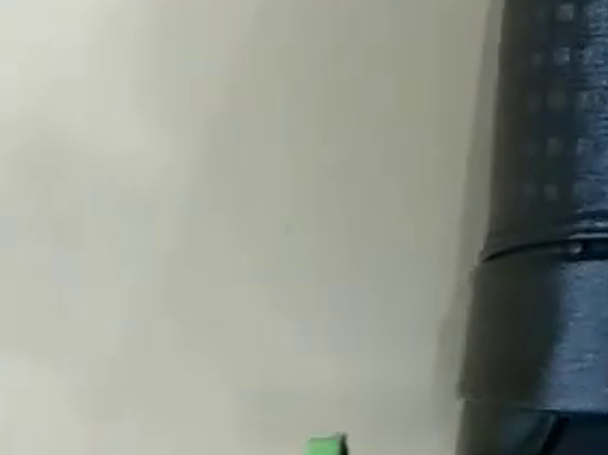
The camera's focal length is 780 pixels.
<question>Depth to the spot at pixel (322, 367), please. [inches] Tell me briefly.</question>
<answer>Looks like 7.9 in.</answer>
<question>From the spot at pixel (63, 369), how far is the spot at pixel (522, 117)? [inches] Tell me briefly.</question>
<answer>5.8 in</answer>
<question>In three-dimensional space, how far apart are the spot at pixel (322, 367) and the spot at pixel (121, 449)? [inches] Tell me briefly.</question>
<answer>~2.7 in</answer>
<question>Range to the spot at pixel (121, 449)? [inches] Tell me briefly.</question>
<answer>Depth: 8.7 in.</answer>
<question>If I'm looking through this camera, how far away is the spot at pixel (98, 274)? [inches] Tell me briefly.</question>
<answer>The camera is 7.5 in from the spot at pixel (98, 274).</answer>
<question>Is the spot at pixel (522, 117) farther from the camera than the spot at pixel (87, 143), or is it the other way around? Tell me briefly.</question>
<answer>I'd go with the spot at pixel (87, 143).</answer>
